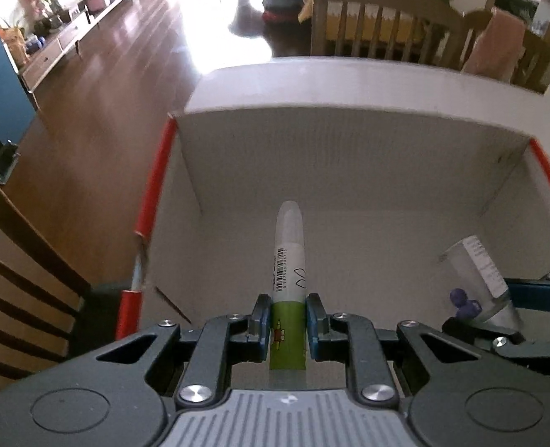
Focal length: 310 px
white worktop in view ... yes
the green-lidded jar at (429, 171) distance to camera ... no green-lidded jar in this image
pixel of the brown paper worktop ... can't see any brown paper worktop
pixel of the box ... (349, 217)
